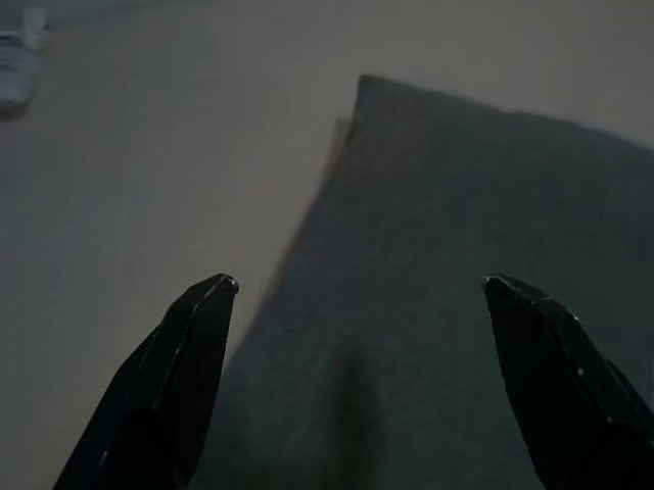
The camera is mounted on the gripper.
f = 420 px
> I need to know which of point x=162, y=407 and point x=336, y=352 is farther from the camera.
point x=336, y=352
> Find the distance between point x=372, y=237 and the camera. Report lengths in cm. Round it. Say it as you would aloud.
twenty-seven centimetres
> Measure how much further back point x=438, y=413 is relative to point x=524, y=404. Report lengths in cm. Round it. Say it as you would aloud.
eleven centimetres
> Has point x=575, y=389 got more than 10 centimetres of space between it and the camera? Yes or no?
no
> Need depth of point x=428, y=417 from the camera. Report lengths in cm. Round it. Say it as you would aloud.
twenty centimetres
